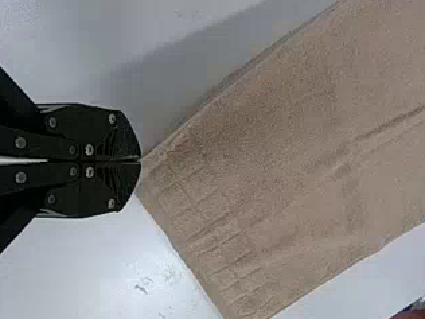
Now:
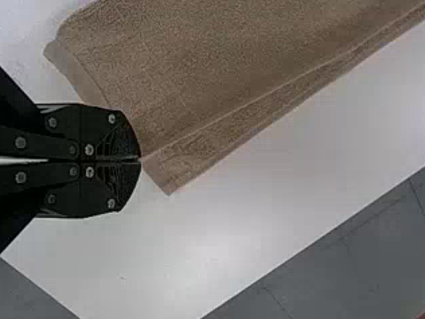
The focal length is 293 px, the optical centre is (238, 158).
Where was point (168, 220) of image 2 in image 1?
out of view
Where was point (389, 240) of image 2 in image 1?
hidden
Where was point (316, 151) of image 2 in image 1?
[337, 308]
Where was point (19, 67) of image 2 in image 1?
[146, 280]
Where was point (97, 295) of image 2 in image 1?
out of view
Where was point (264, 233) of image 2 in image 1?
out of view
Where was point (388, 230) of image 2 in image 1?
hidden
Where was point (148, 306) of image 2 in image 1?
out of view
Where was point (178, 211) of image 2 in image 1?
out of view
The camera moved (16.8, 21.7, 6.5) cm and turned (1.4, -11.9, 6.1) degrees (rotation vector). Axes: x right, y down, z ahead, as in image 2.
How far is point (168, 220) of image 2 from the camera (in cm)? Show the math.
Match in image 1: out of view, so can't triangulate
Estimated depth: about 31.1 cm
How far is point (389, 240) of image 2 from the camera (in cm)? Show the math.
Match in image 1: hidden, so can't triangulate
Estimated depth: about 140.8 cm
